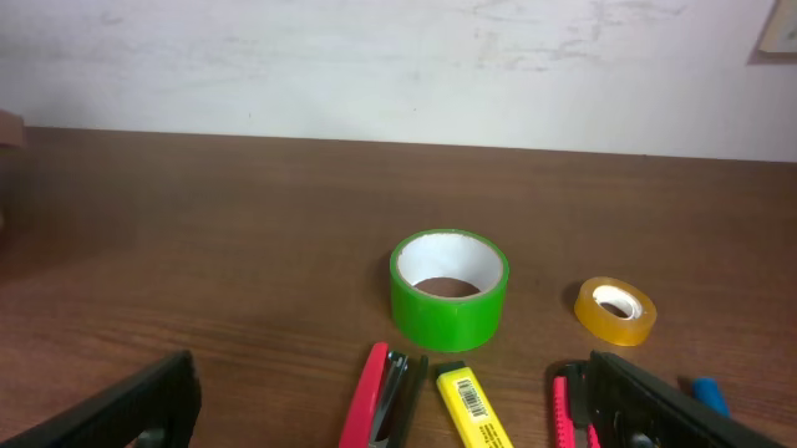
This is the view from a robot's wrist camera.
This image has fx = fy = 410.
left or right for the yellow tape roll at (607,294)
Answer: right
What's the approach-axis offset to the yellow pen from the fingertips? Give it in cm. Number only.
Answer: 9.0
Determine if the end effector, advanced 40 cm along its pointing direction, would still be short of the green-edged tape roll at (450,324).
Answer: nope
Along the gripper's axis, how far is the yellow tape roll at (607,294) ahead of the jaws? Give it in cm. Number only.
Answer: 20.1
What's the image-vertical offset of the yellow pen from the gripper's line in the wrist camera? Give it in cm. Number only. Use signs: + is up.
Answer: -13.3
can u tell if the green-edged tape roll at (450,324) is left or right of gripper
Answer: right
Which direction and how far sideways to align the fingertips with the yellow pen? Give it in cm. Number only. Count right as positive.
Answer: 4.9
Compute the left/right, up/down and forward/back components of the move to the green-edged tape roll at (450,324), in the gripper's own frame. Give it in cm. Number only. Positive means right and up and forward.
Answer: (3.7, -10.9, 15.4)
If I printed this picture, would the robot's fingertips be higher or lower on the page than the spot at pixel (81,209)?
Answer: lower
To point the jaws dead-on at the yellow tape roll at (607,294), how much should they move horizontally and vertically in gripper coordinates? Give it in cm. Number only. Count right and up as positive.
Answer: (17.0, -11.6)
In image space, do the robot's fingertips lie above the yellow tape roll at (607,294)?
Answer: nope
